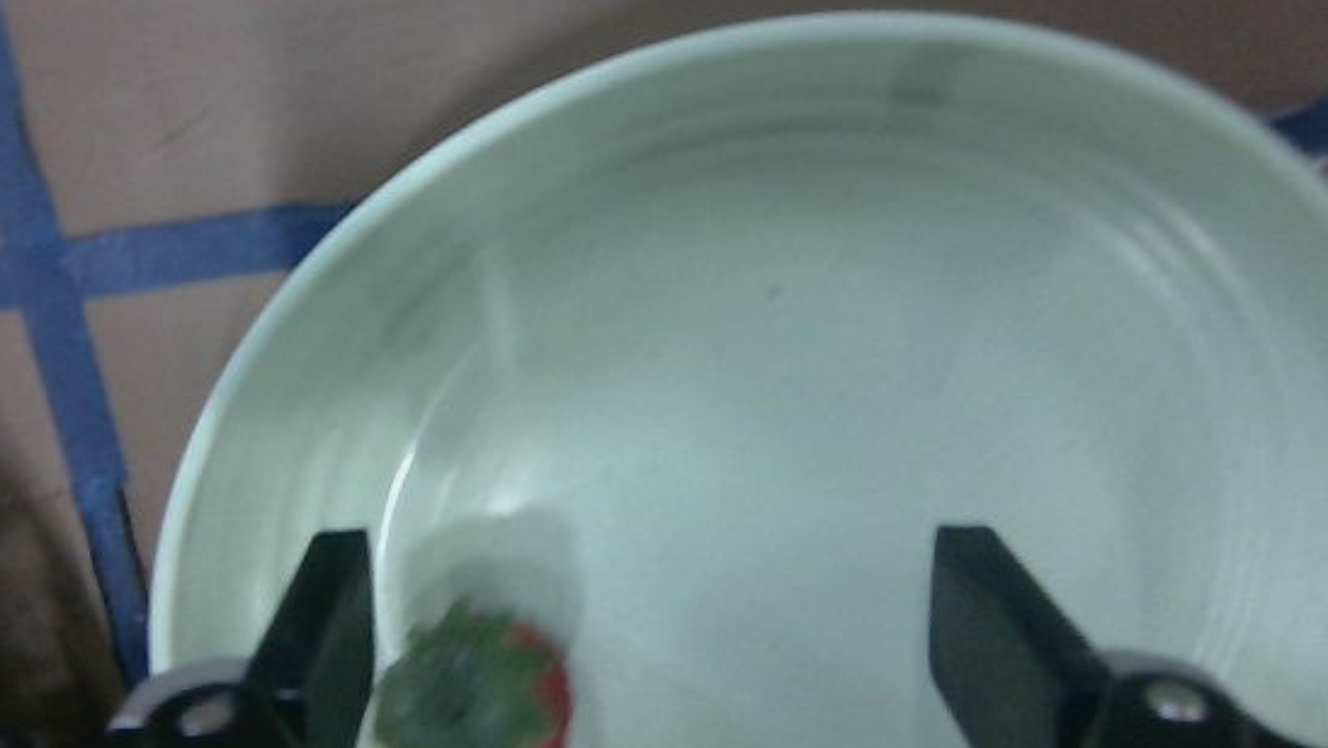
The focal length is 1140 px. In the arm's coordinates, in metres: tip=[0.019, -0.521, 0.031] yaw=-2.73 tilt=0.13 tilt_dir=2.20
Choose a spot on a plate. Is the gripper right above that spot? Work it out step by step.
Plate: pixel (775, 297)
Spot straight below the gripper: (641, 488)
Error right in the image ≈ 0.020 m
Error up in the image ≈ 0.032 m
Image right, in the arm's axes = (cos(yaw), sin(yaw)) = (cos(-2.73), sin(-2.73)) = (-0.916, -0.400)
Image up, in the arm's axes = (-sin(yaw), cos(yaw)) = (0.400, -0.916)
Move = error right × image right + error up × image up = 0.020 × (-0.916, -0.400) + 0.032 × (0.400, -0.916) = (-0.006, -0.037) m
Goal = tip + move = (0.019, -0.521) + (-0.006, -0.037) = (0.013, -0.558) m
Distance to move = √((-0.006)² + (-0.037)²) = 0.037 m
Lined up (within 0.02 m)? 0.037 ≥ 0.02, so no
